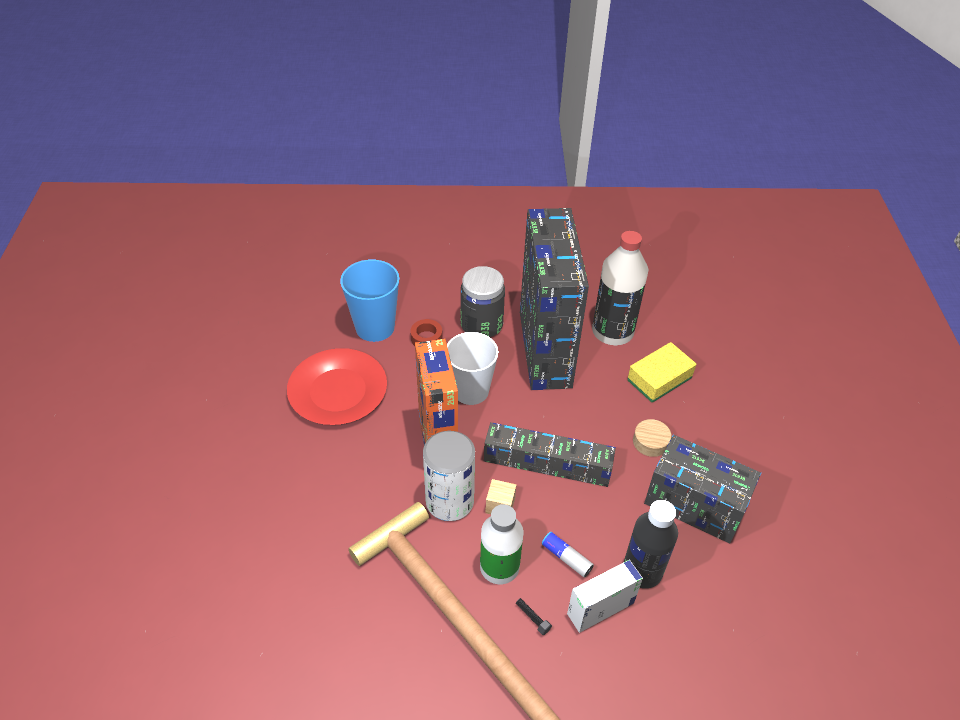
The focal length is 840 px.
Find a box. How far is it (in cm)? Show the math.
Position in the image: (549, 454)
Edge pixels: (485, 441), (612, 467)
Apparent size = sqrt((612 - 485)**2 + (467 - 441)**2) = 130 px
Actual size ~ 17.6 cm
Distance = focal length * actual size / apparent size = 840 * 17.6 / 130 = 113.7 cm
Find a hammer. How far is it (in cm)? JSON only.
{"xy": [450, 606], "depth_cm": 102.7}
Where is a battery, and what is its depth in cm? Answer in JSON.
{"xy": [567, 554], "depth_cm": 108.2}
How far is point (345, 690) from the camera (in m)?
0.983
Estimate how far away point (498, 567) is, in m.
1.041
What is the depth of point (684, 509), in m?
1.119
